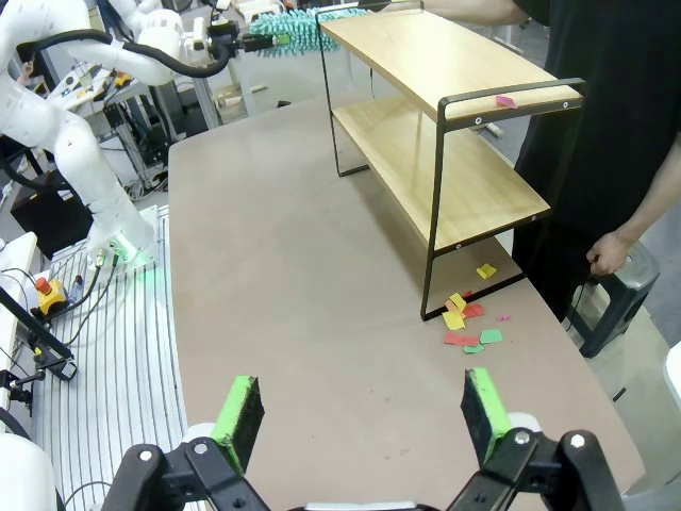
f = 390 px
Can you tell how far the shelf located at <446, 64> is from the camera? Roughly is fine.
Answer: about 41 cm
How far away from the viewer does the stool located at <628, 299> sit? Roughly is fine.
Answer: about 104 cm
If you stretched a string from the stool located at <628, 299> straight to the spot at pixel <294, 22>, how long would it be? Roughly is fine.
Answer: about 130 cm
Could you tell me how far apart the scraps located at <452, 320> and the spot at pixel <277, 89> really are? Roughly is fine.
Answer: about 289 cm
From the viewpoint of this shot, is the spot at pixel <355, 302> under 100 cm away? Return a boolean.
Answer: true
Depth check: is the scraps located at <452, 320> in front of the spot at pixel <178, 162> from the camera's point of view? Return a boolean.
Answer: true
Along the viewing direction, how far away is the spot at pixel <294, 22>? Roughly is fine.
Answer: about 73 cm
